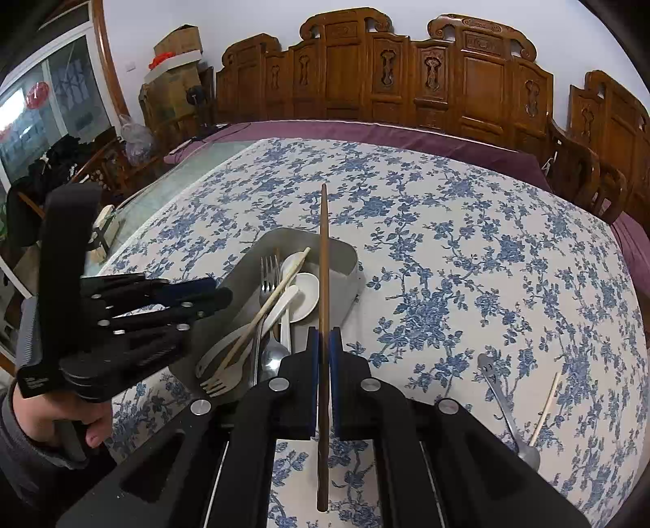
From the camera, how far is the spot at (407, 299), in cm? The spot at (407, 299) sits about 27.4 cm away.
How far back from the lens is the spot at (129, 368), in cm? It's about 9.1 cm away.
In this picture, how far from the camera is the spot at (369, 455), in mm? The camera is 173 mm from the spot at (369, 455).
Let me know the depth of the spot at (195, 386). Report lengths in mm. The depth is 221 mm.
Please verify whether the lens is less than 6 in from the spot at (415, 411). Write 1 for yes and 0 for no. 1
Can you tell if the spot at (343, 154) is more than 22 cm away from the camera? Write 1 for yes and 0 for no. 1
